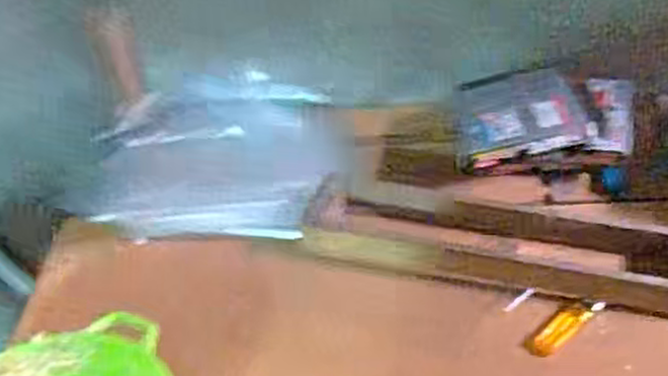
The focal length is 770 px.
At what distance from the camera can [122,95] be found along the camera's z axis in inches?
41.97

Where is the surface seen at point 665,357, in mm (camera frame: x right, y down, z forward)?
(317, 161, 682)

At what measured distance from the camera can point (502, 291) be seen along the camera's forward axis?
2.542 feet

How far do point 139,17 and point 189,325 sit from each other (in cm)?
42.2

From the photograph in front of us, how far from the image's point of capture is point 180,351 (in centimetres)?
80.8

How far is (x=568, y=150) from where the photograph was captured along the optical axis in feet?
2.82

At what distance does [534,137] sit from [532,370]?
0.26m

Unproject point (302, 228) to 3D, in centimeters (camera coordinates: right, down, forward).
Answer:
(-3.1, 4.5, 85.7)

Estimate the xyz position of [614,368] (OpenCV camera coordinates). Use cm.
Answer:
(26.9, 17.2, 69.1)

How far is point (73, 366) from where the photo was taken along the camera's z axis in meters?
0.72

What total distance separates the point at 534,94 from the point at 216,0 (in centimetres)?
42.5

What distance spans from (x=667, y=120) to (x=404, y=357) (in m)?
0.42

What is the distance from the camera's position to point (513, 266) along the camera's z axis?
0.79 meters

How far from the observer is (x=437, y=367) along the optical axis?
29.69 inches

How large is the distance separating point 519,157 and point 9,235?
0.93m

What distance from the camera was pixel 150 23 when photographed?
3.427 ft

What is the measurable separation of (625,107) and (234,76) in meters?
0.51

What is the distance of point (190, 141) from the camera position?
104.4cm
